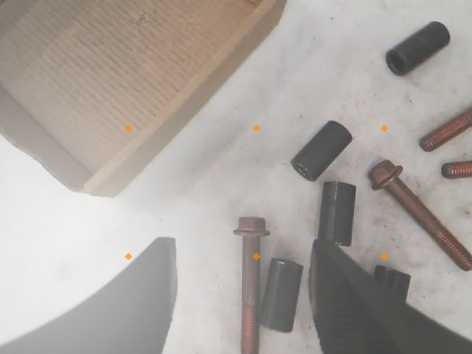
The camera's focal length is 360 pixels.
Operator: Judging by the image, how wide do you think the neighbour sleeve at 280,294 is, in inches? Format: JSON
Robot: {"estimate_in": 0.7}
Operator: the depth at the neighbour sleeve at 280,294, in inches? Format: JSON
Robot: {"estimate_in": 7.4}
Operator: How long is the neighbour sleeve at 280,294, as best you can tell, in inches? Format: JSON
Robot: {"estimate_in": 1.4}
